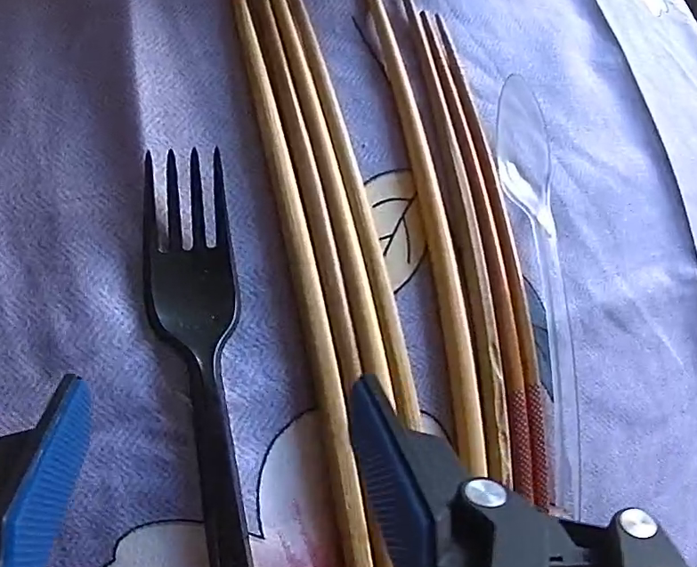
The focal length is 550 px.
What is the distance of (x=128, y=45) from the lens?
6.03 inches

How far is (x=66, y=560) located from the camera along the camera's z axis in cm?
11.6

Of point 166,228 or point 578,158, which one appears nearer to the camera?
point 166,228

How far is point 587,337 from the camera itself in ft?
0.629

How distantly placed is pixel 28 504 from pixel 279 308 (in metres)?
0.092

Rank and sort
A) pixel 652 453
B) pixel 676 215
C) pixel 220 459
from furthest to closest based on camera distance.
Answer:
pixel 676 215 → pixel 652 453 → pixel 220 459

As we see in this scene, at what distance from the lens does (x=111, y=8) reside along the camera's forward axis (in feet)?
0.506

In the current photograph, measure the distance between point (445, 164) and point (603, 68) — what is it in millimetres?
130

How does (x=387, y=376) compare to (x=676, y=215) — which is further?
(x=676, y=215)

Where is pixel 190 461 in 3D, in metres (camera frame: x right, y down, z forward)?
(-0.039, 0.047, 0.133)

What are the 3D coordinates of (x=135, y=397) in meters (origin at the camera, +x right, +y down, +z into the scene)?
(-0.054, 0.030, 0.132)

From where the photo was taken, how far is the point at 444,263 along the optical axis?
0.562ft

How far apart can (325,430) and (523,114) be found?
0.474 feet

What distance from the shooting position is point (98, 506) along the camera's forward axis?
122 mm

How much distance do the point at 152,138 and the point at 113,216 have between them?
27 millimetres

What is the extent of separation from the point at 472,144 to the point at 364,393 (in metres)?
0.111

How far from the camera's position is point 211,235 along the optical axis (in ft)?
0.488

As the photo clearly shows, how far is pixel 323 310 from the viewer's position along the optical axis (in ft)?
0.499

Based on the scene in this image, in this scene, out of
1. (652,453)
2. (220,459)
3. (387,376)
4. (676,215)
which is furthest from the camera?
(676,215)

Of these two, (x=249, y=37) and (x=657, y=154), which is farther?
(x=657, y=154)

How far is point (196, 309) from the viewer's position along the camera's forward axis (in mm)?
140

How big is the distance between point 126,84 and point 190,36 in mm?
29

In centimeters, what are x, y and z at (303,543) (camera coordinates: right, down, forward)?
(-0.9, 7.2, 13.9)
